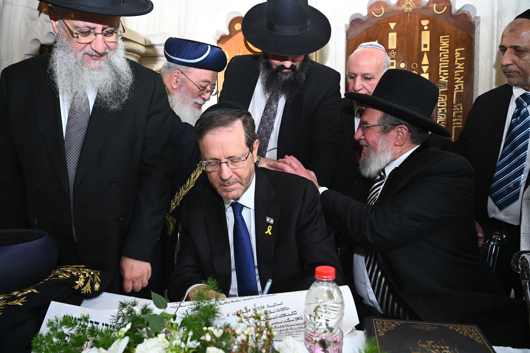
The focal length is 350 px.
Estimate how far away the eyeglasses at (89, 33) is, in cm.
102.5
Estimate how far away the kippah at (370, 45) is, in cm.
146.0
